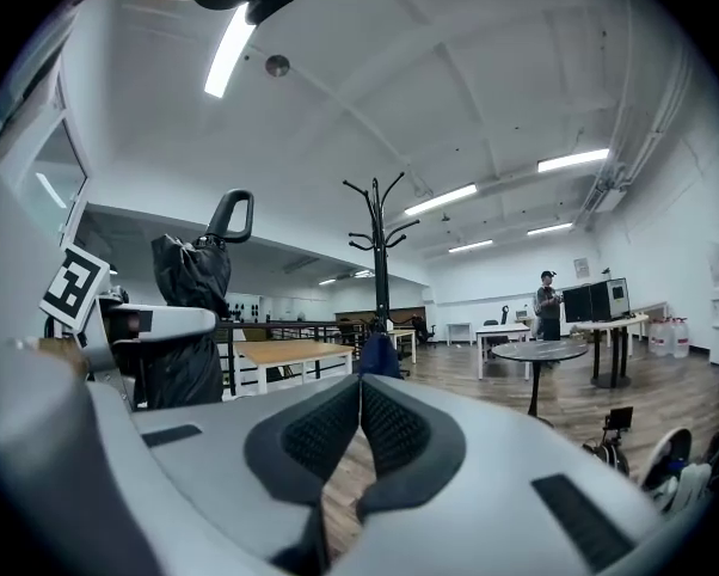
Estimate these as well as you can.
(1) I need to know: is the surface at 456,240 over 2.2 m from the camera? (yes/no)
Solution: yes
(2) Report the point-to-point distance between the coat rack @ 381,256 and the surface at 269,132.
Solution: That's roughly 2.88 m.
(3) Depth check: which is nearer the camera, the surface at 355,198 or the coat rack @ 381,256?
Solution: It's the coat rack @ 381,256.
